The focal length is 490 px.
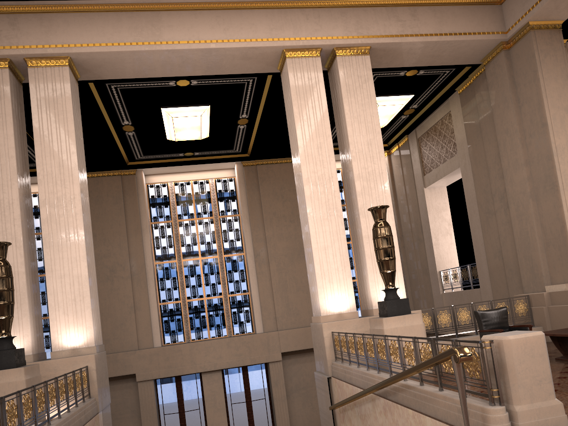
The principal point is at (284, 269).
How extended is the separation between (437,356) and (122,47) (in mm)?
7998

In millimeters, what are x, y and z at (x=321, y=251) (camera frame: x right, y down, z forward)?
(713, -334, 9311)

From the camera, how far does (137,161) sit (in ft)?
50.2

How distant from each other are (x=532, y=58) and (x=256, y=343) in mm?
10324

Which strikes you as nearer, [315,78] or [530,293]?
[315,78]

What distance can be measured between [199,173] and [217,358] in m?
6.21

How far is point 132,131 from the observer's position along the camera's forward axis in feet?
42.5

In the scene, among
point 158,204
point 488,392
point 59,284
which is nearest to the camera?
point 488,392

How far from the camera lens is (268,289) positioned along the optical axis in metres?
15.9

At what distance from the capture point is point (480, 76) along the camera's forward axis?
1154cm

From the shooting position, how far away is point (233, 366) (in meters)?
15.0

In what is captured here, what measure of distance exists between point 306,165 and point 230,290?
7671 mm

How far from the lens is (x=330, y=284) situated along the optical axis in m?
9.27

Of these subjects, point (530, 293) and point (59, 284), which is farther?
point (530, 293)

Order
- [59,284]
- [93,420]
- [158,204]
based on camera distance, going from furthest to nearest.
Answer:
[158,204]
[59,284]
[93,420]

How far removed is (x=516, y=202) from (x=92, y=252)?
8.81m

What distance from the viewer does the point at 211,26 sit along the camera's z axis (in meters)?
9.27

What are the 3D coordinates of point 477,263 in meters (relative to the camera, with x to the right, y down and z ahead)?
(4.99, -0.14, 12.62)

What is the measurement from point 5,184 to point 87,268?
2.02 meters

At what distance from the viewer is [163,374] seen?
14.7 m

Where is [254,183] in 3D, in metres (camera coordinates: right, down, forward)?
(-0.96, -2.82, 16.18)

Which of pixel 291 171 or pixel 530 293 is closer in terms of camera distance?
pixel 530 293

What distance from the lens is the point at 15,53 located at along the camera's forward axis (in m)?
8.62
